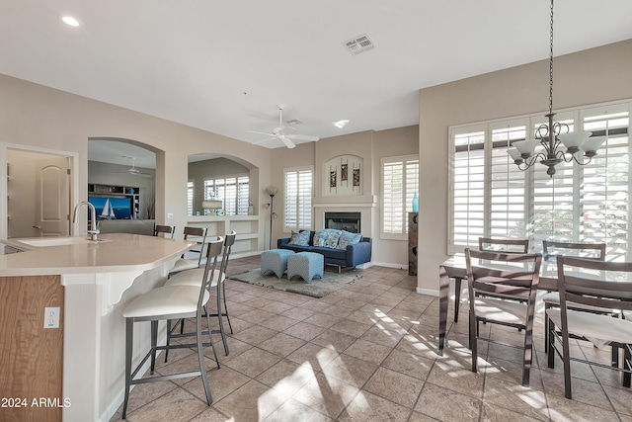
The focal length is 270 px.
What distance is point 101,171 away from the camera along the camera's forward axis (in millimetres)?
9719

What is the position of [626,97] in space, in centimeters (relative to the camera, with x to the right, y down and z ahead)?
(343, -125, 302)

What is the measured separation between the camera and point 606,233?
10.1 feet

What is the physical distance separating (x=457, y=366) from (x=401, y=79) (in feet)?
11.7

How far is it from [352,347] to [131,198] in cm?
1119

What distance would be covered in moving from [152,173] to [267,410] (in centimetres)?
1157

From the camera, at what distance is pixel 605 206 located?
121 inches

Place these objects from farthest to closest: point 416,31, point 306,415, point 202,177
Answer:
point 202,177
point 416,31
point 306,415

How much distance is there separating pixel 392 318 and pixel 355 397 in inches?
60.2

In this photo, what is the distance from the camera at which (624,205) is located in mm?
2988

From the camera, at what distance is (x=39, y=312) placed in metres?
1.45

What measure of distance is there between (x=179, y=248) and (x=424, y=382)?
2114mm

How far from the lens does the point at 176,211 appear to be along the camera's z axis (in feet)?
19.1

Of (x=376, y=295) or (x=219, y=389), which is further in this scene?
(x=376, y=295)

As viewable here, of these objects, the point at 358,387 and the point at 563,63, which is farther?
the point at 563,63

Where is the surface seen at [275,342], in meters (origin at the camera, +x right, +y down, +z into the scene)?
(-0.39, 1.26, 2.63)

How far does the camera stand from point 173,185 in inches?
226

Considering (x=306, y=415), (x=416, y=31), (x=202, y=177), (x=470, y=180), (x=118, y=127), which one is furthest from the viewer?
(x=202, y=177)

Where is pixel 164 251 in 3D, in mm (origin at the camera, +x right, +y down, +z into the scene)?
(-1081, 289, 1952)

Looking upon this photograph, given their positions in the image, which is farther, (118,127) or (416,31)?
(118,127)

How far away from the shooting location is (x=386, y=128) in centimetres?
630

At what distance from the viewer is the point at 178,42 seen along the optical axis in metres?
3.04

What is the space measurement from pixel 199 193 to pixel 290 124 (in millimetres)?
5942
